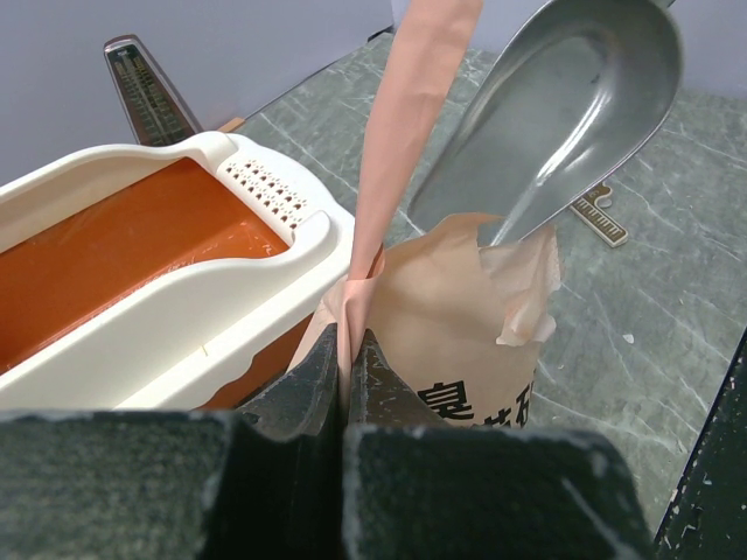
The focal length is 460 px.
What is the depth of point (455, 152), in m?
0.224
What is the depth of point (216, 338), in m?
0.323
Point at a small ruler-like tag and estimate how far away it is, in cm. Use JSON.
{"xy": [615, 236], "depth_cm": 46.4}
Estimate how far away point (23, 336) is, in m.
0.477
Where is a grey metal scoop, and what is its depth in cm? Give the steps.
Location: (581, 86)
Endpoints: (484, 82), (618, 165)
Size in the image = sqrt((618 - 484)^2 + (165 - 82)^2) = 158 px
True size ≈ 7.4 cm
Distance = focal length * true size / size in the image = 460 * 7.4 / 158 = 21.5 cm
